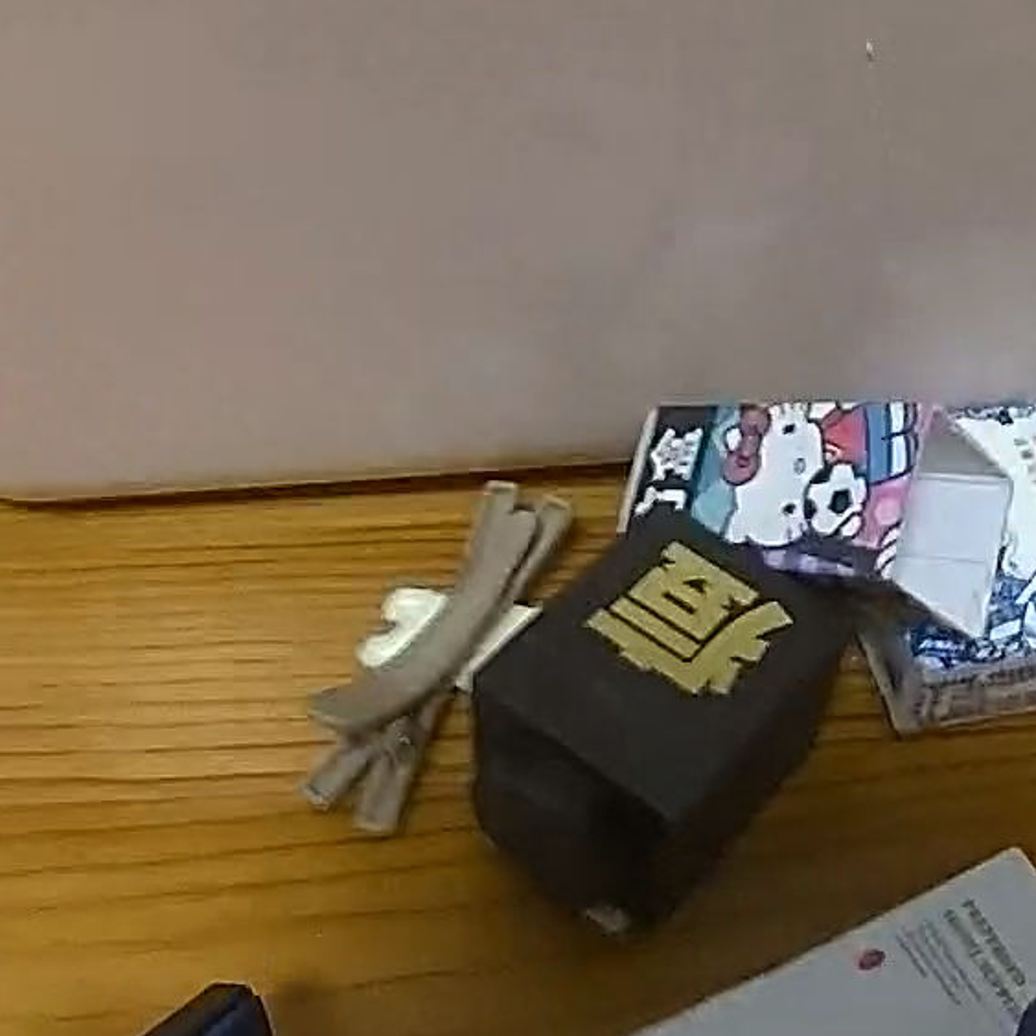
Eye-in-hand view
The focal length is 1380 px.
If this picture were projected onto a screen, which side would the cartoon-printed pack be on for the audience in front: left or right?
Right
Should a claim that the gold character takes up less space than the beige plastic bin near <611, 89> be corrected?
No
